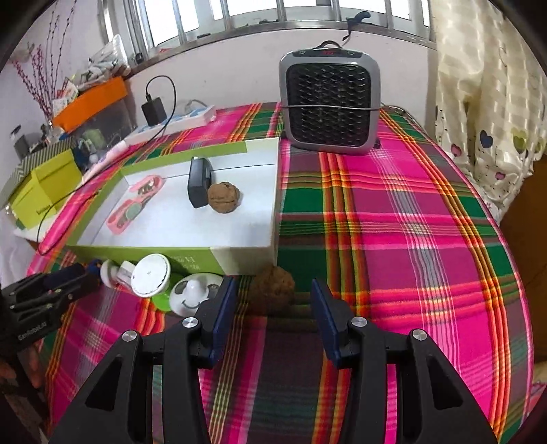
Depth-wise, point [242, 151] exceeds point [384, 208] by 0.051 meters.
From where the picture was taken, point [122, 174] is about 0.252 meters away.
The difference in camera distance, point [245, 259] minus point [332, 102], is -0.060 meters.
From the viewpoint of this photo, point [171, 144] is 0.352 meters away.
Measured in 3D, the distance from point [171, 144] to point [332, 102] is 0.308 meters.
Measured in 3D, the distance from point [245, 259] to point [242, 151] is 0.145 meters.
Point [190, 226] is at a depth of 0.191 meters.
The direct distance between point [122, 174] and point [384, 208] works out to 0.345 meters.
